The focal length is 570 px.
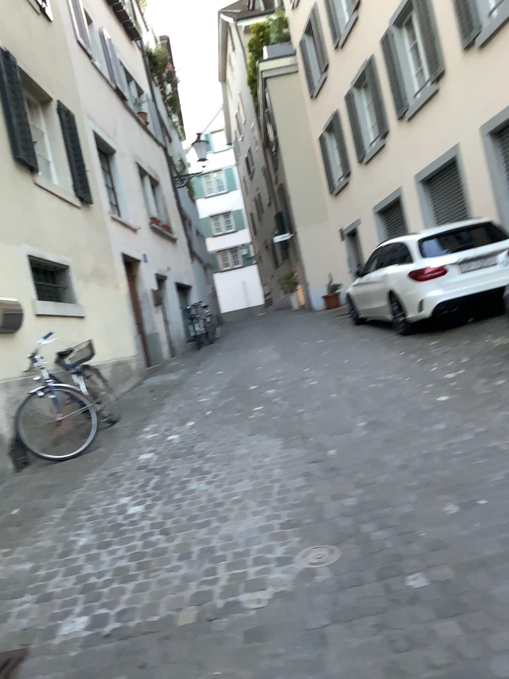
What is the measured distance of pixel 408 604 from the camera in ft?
6.50

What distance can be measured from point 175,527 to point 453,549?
1.44 meters

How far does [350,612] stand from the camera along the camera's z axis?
2012 millimetres

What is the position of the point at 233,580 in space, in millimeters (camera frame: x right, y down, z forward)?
(-84, 1041, 2371)

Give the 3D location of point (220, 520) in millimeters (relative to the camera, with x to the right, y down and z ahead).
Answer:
(-176, 993, 2996)

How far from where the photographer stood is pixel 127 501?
140 inches

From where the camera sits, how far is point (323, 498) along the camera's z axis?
3006 mm

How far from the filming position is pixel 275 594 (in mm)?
2213

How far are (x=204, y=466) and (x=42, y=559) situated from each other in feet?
4.11

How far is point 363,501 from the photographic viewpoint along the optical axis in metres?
2.87

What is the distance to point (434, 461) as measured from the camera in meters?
3.16

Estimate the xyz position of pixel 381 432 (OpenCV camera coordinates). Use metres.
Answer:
(0.88, 0.68, 3.87)

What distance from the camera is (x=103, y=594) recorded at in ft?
8.21

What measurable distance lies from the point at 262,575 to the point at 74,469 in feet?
8.47

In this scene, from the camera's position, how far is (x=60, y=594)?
8.48 feet
